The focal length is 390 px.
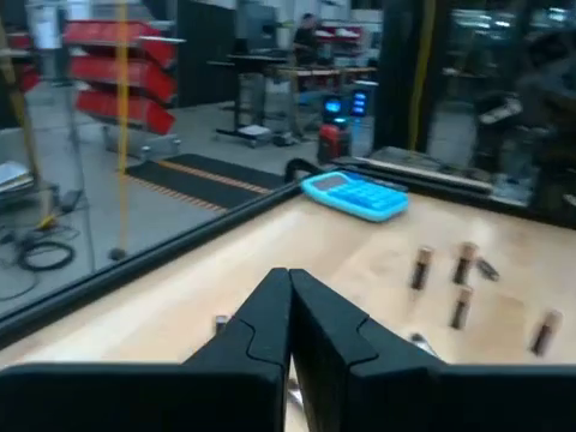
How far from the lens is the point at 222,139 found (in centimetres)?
472.1

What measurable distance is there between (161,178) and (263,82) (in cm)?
228.9

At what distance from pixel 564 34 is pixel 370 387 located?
0.602m

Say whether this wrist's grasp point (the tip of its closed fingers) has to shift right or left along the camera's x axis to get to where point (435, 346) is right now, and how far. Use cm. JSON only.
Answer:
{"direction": "right", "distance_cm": 12.7}

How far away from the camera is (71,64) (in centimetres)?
369.8

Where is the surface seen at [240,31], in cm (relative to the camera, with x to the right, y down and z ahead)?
(-52.9, -202.9, 425.7)

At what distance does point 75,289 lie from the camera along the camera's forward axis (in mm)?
344

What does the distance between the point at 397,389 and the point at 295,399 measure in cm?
25.7

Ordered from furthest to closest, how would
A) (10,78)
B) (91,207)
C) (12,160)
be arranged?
1. (12,160)
2. (91,207)
3. (10,78)

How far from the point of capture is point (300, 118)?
5130 millimetres

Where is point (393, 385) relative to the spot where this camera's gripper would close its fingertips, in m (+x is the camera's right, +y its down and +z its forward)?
(0.011, 0.000, -0.063)

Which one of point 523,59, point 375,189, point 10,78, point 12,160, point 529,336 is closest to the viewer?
point 529,336

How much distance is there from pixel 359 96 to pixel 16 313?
5220 millimetres

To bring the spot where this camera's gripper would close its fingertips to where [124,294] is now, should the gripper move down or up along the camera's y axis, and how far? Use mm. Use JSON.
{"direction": "down", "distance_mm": 58}

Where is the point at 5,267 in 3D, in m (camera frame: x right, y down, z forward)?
(-1.445, 0.260, 1.861)

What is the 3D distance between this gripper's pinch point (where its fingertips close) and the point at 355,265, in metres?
0.372

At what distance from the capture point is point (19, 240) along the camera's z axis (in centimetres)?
210.1

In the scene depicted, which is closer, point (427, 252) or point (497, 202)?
point (427, 252)

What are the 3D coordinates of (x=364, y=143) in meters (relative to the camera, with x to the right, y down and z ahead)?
(0.814, -0.787, 4.299)

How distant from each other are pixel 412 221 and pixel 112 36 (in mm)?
3818

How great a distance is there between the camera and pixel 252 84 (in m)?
4.977

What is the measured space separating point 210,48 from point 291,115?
125.9 cm

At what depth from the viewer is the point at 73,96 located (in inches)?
155.36

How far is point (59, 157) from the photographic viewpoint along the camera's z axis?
3405mm

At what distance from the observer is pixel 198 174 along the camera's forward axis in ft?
11.214

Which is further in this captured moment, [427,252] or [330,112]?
[330,112]

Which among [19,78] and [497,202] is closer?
[497,202]
